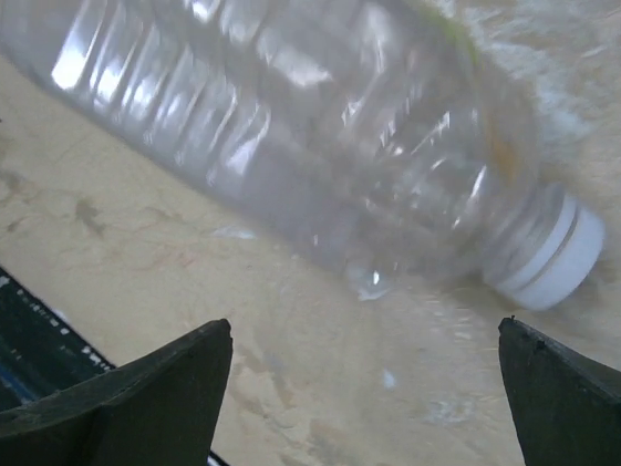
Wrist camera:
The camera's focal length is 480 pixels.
If the photo is flipped horizontally, on which side of the white cap near (545, 281) would the bottle near (327, 110) appear: right or left? Return JSON.
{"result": "right"}
Would it be wrong to say the gripper is to the right of the white cap near (545, 281) in the wrist camera image? Return JSON.
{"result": "yes"}
If you swept your eyes up from the bottom edge of the picture, which of the bottle near (327, 110) or the white cap near (545, 281) would you come to first? Return JSON.
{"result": "the white cap"}
